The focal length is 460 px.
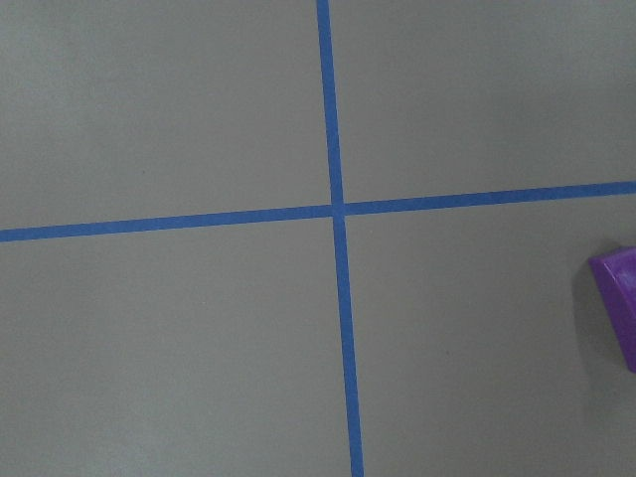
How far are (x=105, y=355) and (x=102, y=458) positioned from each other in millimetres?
86

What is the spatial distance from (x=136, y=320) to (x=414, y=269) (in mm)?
232

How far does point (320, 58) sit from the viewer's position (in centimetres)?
37.7

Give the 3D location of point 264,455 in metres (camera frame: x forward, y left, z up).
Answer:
(0.376, 0.044, -0.174)

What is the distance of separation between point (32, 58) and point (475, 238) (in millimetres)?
399

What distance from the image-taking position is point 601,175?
0.365m

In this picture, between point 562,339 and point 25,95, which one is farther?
point 25,95

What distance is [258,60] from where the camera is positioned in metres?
0.379

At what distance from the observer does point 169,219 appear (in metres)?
0.382

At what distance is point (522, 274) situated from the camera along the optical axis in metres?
0.367

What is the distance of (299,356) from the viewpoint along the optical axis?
0.375 metres

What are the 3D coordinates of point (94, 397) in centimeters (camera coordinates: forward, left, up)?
(38.4, 18.6, -13.0)

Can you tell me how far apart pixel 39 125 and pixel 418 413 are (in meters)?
0.394

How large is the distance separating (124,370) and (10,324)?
0.347 ft

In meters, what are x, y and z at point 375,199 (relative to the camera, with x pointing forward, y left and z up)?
(0.374, -0.046, 0.034)

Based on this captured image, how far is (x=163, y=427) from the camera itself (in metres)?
0.380

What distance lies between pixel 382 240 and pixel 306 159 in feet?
0.296

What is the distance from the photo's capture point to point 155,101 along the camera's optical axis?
0.383m

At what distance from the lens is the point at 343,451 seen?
14.67 inches
